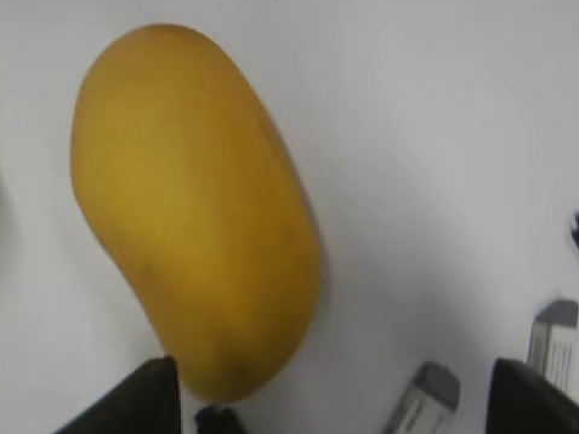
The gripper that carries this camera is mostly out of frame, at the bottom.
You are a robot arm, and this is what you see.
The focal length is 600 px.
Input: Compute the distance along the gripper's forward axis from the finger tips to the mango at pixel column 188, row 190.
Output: 6.9 centimeters
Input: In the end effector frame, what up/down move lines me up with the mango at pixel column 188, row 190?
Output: 2.8 centimeters up
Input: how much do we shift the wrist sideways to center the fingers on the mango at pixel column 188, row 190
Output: 4.1 centimeters left
